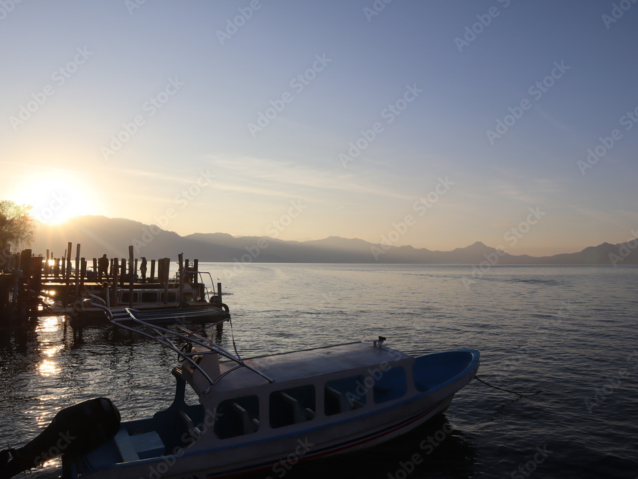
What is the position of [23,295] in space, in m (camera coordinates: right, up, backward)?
(-21.26, -4.06, -31.50)

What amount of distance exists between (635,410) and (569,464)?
686cm

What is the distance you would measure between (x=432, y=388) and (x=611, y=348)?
922 inches

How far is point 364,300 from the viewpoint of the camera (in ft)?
221

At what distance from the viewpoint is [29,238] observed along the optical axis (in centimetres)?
7850

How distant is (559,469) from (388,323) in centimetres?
2948

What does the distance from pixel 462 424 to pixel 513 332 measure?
76.3 feet

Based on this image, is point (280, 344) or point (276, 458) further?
point (280, 344)

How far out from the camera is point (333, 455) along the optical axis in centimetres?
1168

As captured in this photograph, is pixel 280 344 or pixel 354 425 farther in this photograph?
pixel 280 344

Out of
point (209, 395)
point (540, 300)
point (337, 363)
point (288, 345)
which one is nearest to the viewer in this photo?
point (209, 395)

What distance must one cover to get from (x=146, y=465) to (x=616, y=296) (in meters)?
81.8

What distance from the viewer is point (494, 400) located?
18.3 metres

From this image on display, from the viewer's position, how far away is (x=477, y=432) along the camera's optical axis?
14.9 m

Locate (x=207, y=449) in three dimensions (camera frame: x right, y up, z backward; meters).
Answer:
(-2.47, -4.68, -9.63)

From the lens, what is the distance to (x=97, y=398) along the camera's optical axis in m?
9.28

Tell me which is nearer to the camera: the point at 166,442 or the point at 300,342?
the point at 166,442

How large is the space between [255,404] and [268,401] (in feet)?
5.75

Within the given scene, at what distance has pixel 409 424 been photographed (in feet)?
42.2

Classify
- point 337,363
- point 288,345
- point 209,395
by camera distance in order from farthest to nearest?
point 288,345 → point 337,363 → point 209,395

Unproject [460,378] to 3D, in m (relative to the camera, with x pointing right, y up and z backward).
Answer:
(4.50, -4.41, -13.49)

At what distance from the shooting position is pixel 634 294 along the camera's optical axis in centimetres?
7639

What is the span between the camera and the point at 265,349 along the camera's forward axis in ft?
97.2
